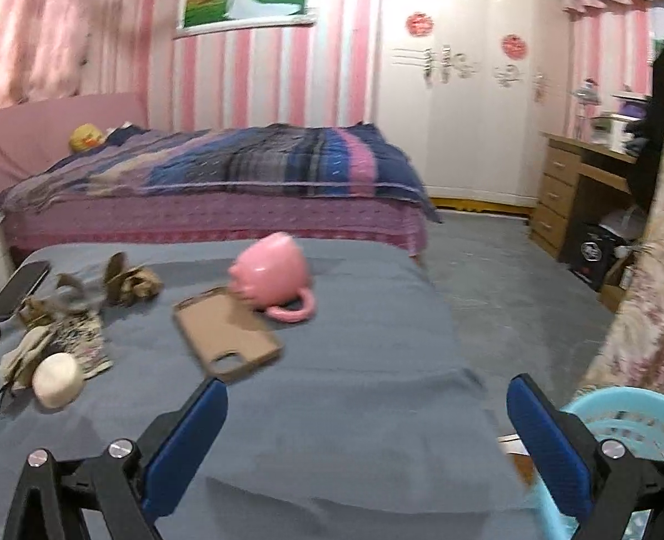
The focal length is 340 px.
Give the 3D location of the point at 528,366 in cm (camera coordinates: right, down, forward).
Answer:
(65.2, 32.6, 97.8)

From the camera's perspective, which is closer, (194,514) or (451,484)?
(194,514)

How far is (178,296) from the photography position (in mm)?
400

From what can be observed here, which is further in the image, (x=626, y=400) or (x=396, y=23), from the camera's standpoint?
(x=396, y=23)

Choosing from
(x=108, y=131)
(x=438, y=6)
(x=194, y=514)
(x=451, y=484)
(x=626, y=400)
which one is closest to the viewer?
(x=194, y=514)

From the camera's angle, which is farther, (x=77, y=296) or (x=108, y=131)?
(x=108, y=131)

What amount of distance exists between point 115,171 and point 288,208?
2.571 ft

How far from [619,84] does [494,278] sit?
175.4 centimetres

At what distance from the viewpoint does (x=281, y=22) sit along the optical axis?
2396 mm

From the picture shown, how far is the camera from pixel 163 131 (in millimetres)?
2829

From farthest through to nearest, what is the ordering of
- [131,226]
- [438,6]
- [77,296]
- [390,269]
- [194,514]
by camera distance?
[438,6]
[131,226]
[390,269]
[77,296]
[194,514]

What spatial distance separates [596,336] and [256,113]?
298.7 cm

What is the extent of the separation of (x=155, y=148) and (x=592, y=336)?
2.431 metres

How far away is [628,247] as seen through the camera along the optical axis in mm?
1227

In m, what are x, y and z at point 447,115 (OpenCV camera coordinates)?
(0.815, -1.135, 2.213)

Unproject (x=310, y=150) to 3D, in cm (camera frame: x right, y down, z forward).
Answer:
(-8.5, -44.0, 120.9)

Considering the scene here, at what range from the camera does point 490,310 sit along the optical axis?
1283mm

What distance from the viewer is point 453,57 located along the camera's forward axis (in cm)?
201.5

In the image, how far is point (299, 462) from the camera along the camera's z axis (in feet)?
0.696

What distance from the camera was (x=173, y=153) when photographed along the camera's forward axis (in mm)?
1410

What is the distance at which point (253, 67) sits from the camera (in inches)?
102.60

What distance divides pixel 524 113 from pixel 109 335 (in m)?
2.814

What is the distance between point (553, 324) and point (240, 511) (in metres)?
1.400
